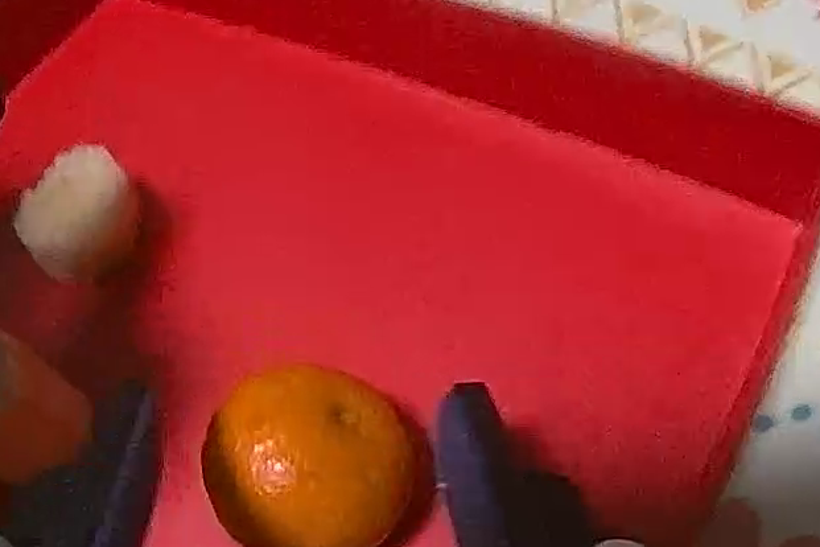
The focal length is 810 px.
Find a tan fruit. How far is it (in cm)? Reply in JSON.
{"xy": [79, 212], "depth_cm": 18.7}
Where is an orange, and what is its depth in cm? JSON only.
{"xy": [310, 465], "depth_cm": 12.1}
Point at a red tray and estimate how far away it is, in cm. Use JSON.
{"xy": [572, 284], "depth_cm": 16.2}
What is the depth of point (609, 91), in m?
0.16
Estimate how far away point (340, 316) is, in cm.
17.3
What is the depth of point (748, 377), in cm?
13.8
